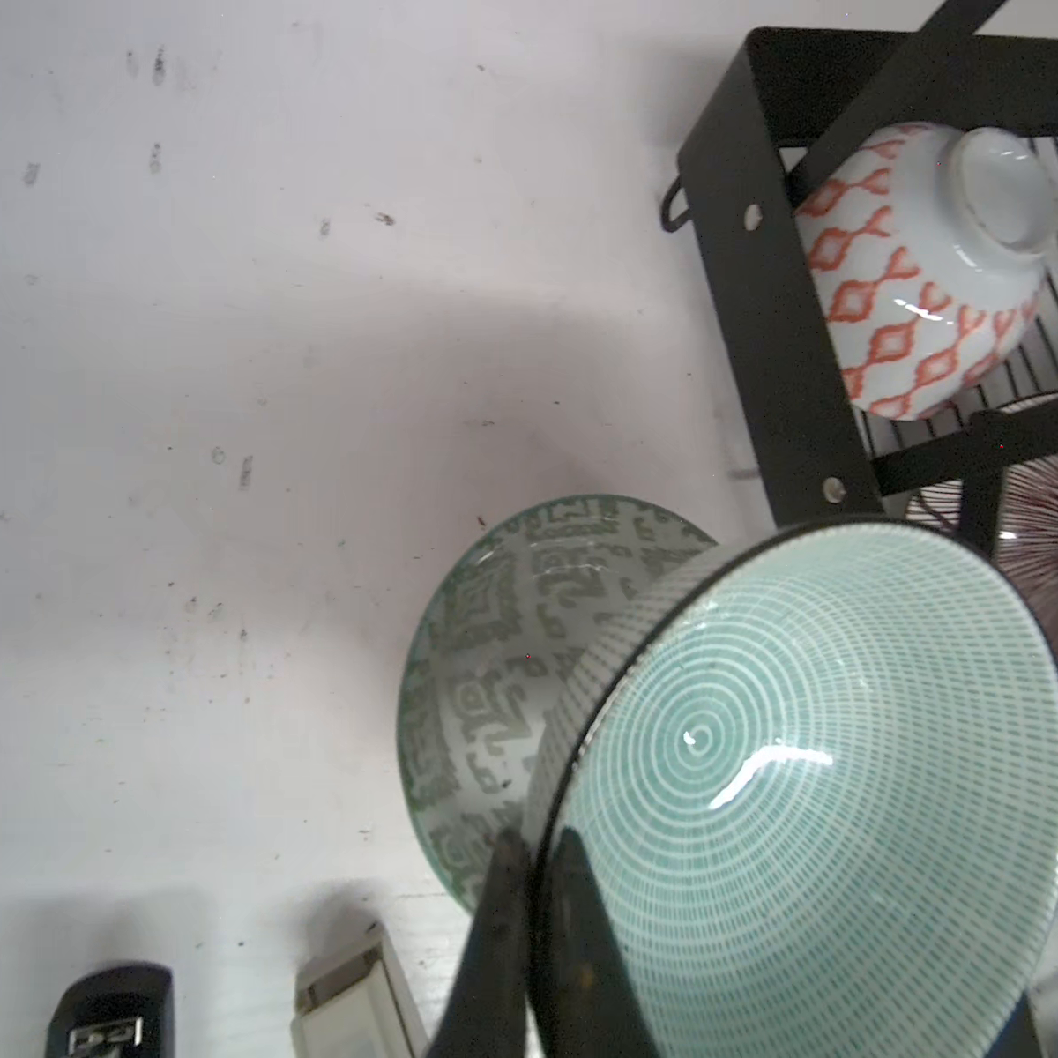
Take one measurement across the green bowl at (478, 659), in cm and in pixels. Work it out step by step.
Physical size ≈ 10.1 cm
Edges: (410, 816), (622, 496)
Size in pixels = √((622 − 410)² + (816 − 496)²) = 384 px
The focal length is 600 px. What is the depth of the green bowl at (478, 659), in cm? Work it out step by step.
Distance = focal length × physical size ÷ size in pixels = 600 × 10.1 ÷ 384 = 15.8 cm
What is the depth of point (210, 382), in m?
0.211
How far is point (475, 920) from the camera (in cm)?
7.5
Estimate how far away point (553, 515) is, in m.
0.176
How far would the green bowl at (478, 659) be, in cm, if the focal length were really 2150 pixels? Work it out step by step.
Distance = focal length × physical size ÷ size in pixels = 2150 × 10.1 ÷ 384 = 56.5 cm
